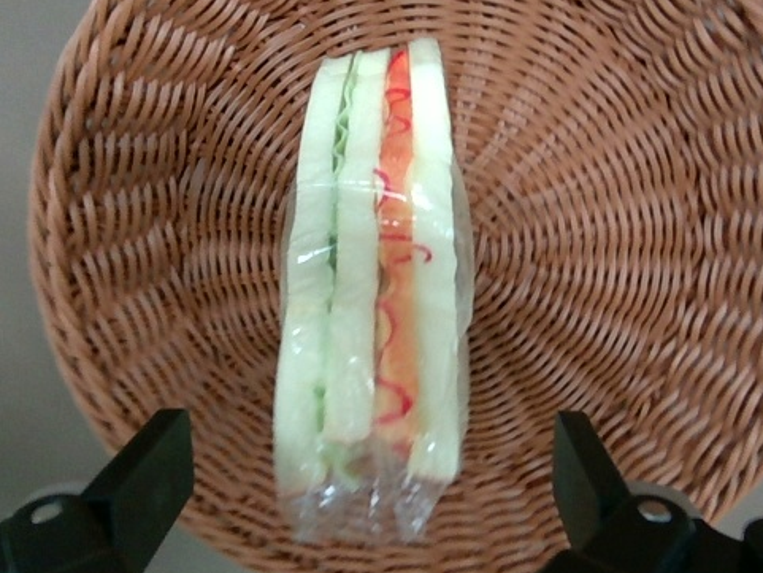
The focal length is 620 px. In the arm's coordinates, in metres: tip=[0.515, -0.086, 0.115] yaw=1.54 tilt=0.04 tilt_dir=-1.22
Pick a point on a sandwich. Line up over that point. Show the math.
Sandwich: at (371, 296)
Where the gripper would land: (377, 421)
Offset right in the image ≈ -0.002 m
Offset up in the image ≈ 0.032 m
Image right, in the arm's axes = (cos(yaw), sin(yaw)) = (cos(1.54), sin(1.54)) = (0.031, 1.000)
Image up, in the arm's axes = (-sin(yaw), cos(yaw)) = (-1.000, 0.031)
Move = offset right * image right + offset up * image up = -0.002 * (0.031, 1.000) + 0.032 * (-1.000, 0.031) = (-0.032, -0.001) m
New position = tip + move = (0.515, -0.086) + (-0.032, -0.001) = (0.483, -0.087) m
Length of the move = sqrt((-0.032)^2 + (-0.001)^2) = 0.032 m
Already lined up (within 0.02 m)? 0.032 >= 0.02, so no
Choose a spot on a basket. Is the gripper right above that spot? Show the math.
Basket: at (673, 200)
Where the gripper would land: (377, 421)
Offset right in the image ≈ 0.112 m
Offset up in the image ≈ 0.044 m
Image right, in the arm's axes = (cos(yaw), sin(yaw)) = (cos(1.54), sin(1.54)) = (0.031, 1.000)
Image up, in the arm's axes = (-sin(yaw), cos(yaw)) = (-1.000, 0.031)
Move = offset right * image right + offset up * image up = 0.112 * (0.031, 1.000) + 0.044 * (-1.000, 0.031) = (-0.041, 0.113) m
New position = tip + move = (0.515, -0.086) + (-0.041, 0.113) = (0.474, 0.027) m
Length of the move = sqrt((-0.041)^2 + 0.113^2) = 0.120 m
Lined up (within 0.02 m)? 0.120 >= 0.02, so no
